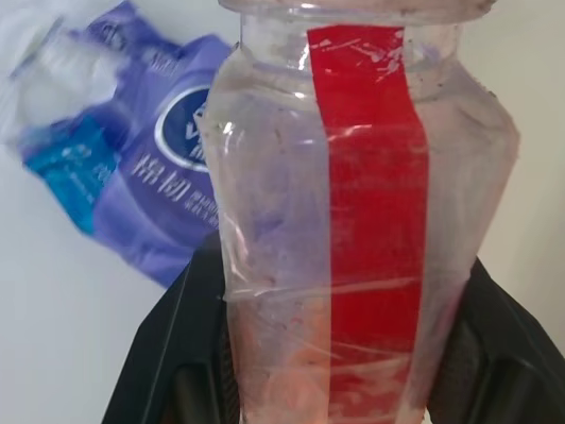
What's the depth to the surface at [146, 183], in inches?
11
Let me check the distance from the surface at [146, 183] to the surface at [541, 331]. Use inches.
10
what's the real distance the surface at [143, 96] to the surface at [212, 323]
Use inches.
10
Quick one: depth of the surface at [189, 113], in inches?
11
So is the surface at [143, 96] further from the camera than 6.1 in, would you say?
yes
